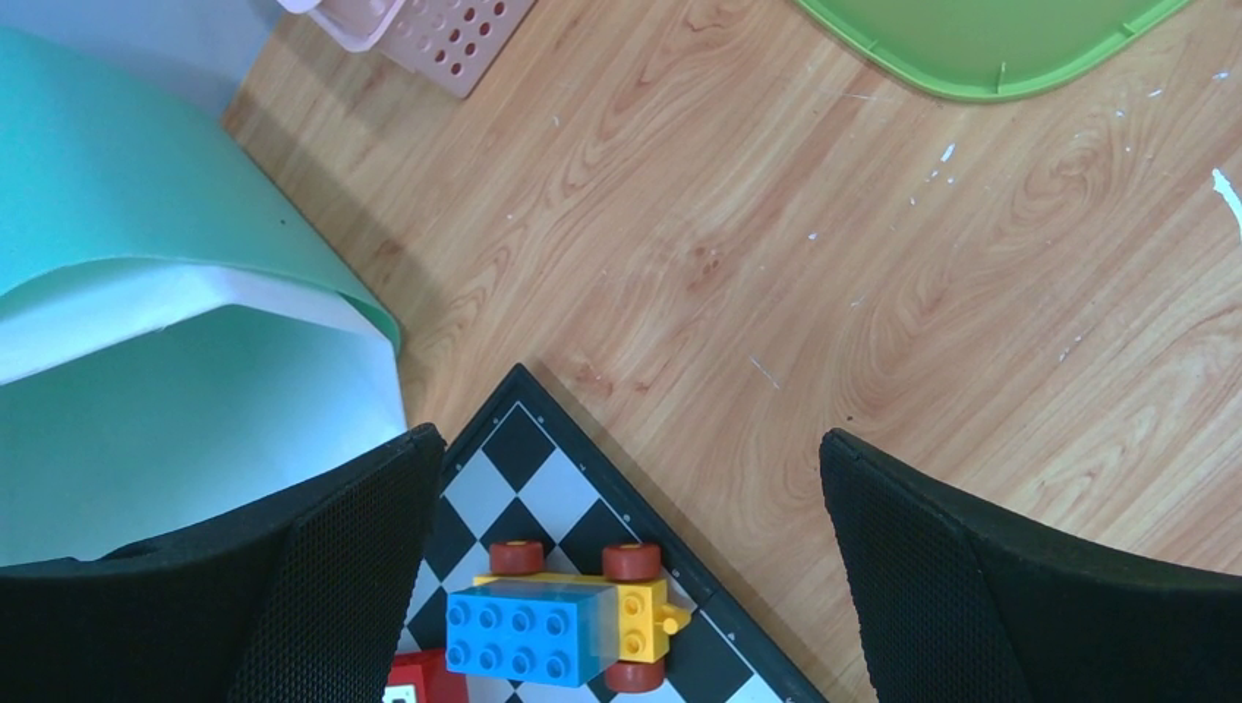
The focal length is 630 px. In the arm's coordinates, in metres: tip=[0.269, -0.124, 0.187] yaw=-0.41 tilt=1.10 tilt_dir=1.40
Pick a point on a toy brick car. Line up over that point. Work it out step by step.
Toy brick car: pixel (545, 629)
Where the gripper would land: (787, 454)
Offset right in the picture ≈ -0.075 m
Offset up in the picture ≈ -0.070 m
Picture right, in the arm's axes = (cos(yaw), sin(yaw)) = (cos(-0.41), sin(-0.41)) = (0.917, -0.399)
Picture up, in the arm's axes = (-sin(yaw), cos(yaw)) = (0.399, 0.917)
Move = offset right × picture right + offset up × picture up = -0.075 × (0.917, -0.399) + (-0.070) × (0.399, 0.917) = (-0.097, -0.034) m
Goal = tip + move = (0.269, -0.124) + (-0.097, -0.034) = (0.172, -0.158) m
Length of the move = √((-0.097)² + (-0.034)²) = 0.103 m
Lined up to begin with (within 0.02 m)? 0.103 ≥ 0.02, so no
